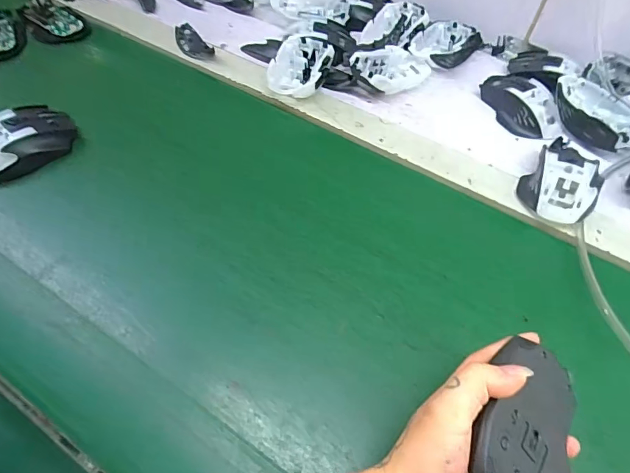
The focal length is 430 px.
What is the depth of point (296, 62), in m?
0.539
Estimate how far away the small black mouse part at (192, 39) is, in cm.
60.2
